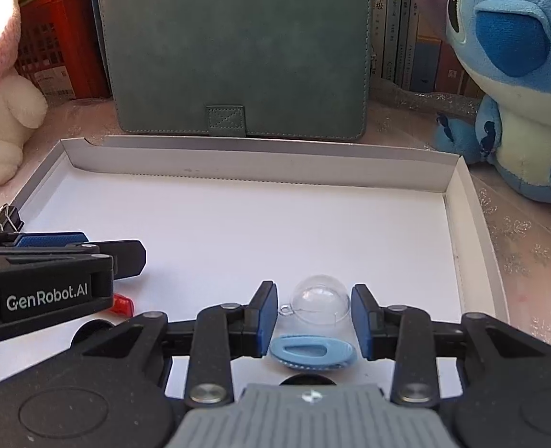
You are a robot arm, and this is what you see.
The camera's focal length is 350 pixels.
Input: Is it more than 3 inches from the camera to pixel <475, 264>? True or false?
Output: true
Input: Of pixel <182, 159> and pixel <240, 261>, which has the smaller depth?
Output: pixel <240, 261>
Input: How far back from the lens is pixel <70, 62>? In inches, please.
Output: around 12.2 inches
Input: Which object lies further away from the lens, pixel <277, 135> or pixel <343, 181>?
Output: pixel <277, 135>
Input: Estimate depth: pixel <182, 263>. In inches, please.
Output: around 8.0 inches
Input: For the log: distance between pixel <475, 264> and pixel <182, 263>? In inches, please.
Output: around 6.4 inches
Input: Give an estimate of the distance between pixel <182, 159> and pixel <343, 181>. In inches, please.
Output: around 4.3 inches
